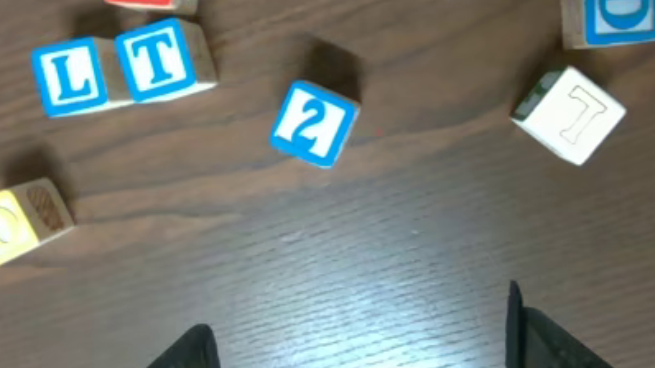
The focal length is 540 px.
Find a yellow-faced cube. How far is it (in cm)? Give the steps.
Location: (18, 219)
Opposite edges: (2, 190), (31, 249)
Size in pixels = √((31 - 2)² + (249 - 190)²) = 66 px
Physical size ≈ 3.0 cm
Distance from the camera = focal length × physical size / size in pixels = 540 × 3.0 / 66 = 24.5 cm
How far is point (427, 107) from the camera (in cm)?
25.3
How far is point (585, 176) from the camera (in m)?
0.25
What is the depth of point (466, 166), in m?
0.26
